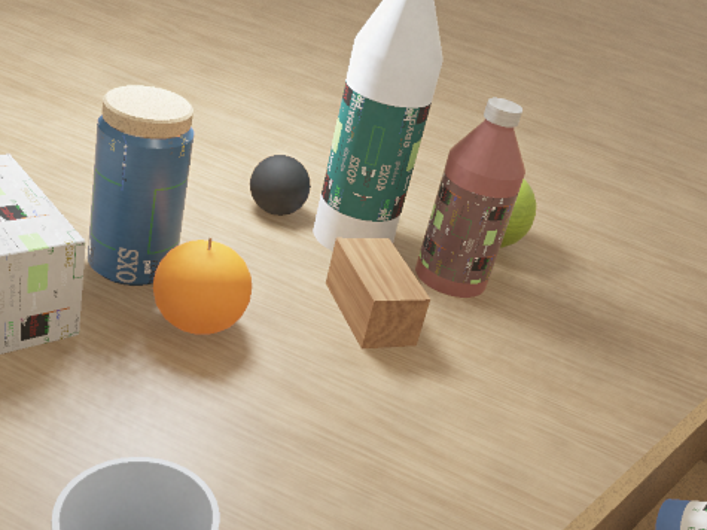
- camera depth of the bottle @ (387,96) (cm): 72.3
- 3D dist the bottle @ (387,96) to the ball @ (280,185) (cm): 14.1
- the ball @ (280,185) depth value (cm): 80.4
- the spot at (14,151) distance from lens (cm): 83.7
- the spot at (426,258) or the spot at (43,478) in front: spot at (43,478)
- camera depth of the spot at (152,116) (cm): 62.7
